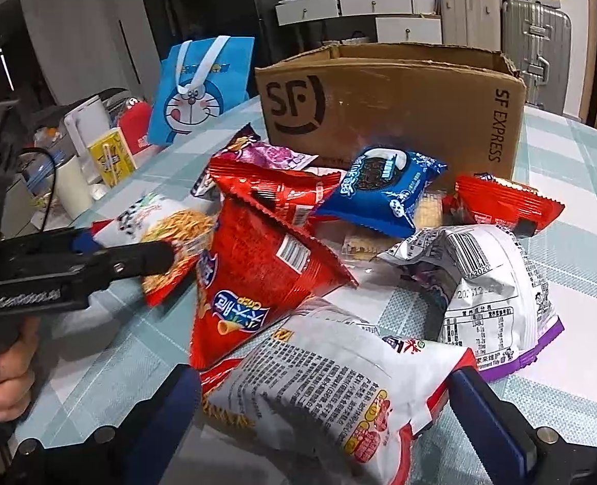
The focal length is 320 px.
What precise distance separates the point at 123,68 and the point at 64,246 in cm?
435.7

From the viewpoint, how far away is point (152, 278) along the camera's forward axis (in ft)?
0.660

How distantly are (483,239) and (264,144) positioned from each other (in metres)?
0.204

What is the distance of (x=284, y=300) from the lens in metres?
0.175

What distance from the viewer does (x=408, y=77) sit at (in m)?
0.194

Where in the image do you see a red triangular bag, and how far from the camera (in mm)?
[252,283], 175 mm

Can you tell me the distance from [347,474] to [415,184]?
17.3cm

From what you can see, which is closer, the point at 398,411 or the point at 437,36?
the point at 398,411

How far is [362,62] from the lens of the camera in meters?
0.207

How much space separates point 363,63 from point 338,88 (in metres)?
0.030

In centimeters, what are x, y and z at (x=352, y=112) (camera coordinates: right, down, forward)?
(4.1, -10.6, 23.7)

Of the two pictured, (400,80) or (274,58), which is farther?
(274,58)

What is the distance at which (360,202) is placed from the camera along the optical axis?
0.199 metres

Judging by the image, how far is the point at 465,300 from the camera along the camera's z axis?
0.429 feet

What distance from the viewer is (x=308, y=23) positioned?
215.6cm

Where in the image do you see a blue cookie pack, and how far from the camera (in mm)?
(380, 184), 198 mm

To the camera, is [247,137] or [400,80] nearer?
[400,80]

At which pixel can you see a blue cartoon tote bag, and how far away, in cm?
(196, 92), 65.6 cm

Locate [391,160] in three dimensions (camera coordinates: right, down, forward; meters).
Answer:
(0.064, -0.060, 0.213)

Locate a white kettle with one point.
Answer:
[84,122]

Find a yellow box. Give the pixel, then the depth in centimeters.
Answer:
(112, 156), 58.0 centimeters

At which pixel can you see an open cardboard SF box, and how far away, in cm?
[393,102], 21.4 cm

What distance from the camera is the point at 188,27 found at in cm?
260.1
